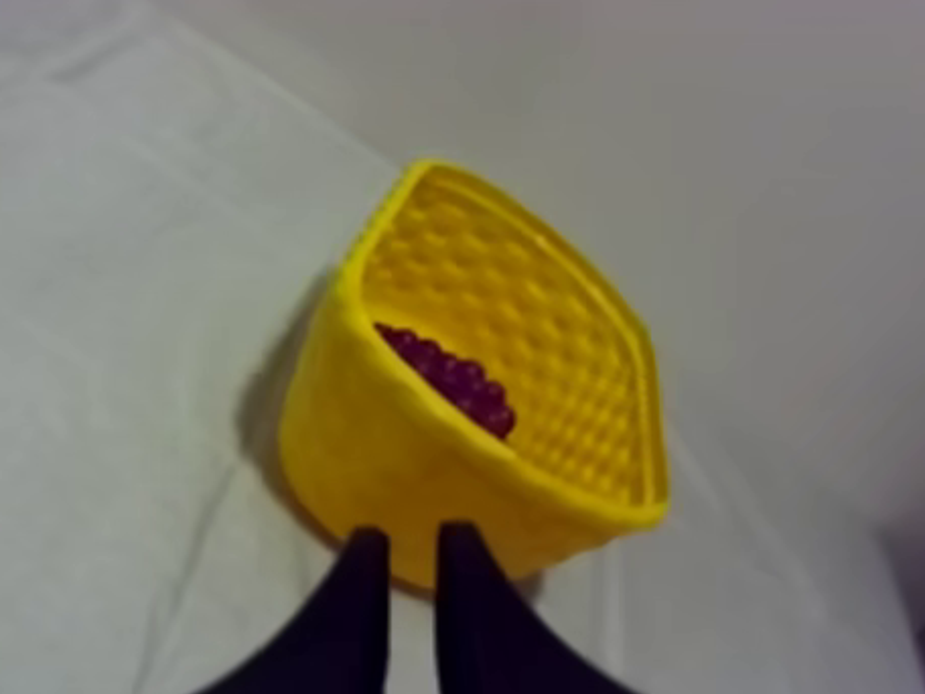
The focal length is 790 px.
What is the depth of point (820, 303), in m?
0.684
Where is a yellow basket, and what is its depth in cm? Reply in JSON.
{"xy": [459, 270], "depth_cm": 48.3}
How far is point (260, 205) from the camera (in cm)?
49.1
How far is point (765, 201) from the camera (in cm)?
64.1
